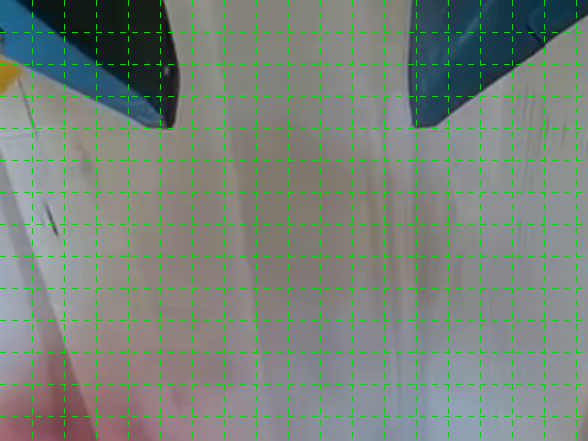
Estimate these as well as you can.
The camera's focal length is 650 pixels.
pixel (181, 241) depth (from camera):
25.3 centimetres
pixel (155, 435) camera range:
31.4 centimetres
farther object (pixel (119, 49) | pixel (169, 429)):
pixel (169, 429)
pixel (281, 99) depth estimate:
21.5 centimetres
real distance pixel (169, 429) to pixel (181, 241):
10.8 centimetres
